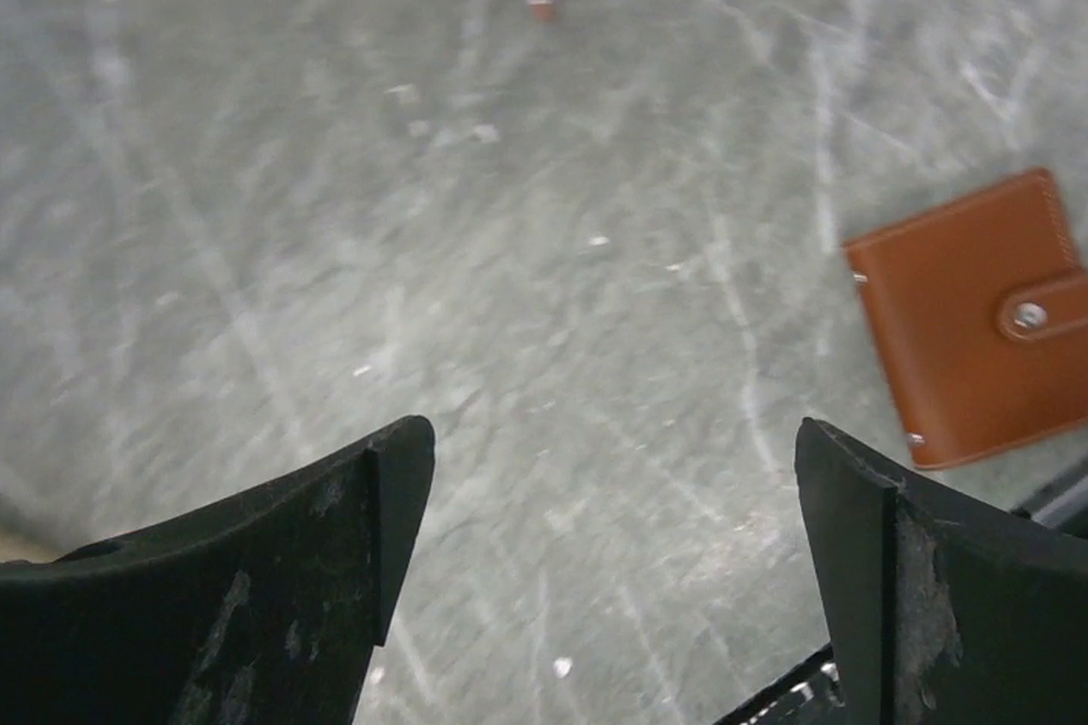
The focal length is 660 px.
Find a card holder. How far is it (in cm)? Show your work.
Position in the image: (974, 282)
Endpoints: (948, 205), (1026, 442)
Apparent span = sqrt((1026 - 948)**2 + (442 - 205)**2) = 250 px
Actual span ~ 10.1 cm
Depth = focal length * actual span / apparent span = 660 * 10.1 / 250 = 26.7 cm
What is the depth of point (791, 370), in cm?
29.0
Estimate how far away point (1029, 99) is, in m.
0.25
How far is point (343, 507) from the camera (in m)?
0.10
